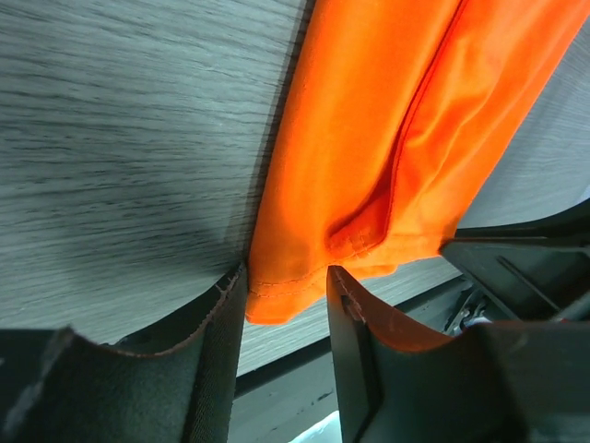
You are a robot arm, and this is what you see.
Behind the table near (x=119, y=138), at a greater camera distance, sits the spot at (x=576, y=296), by 13.4 cm.
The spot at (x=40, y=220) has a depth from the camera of 9.0 cm.
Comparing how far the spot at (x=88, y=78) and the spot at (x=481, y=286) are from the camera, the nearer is the spot at (x=88, y=78).
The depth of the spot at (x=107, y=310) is 11.9 cm.
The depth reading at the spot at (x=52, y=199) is 8.9 cm.
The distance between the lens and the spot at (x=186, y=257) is 12.9 cm.
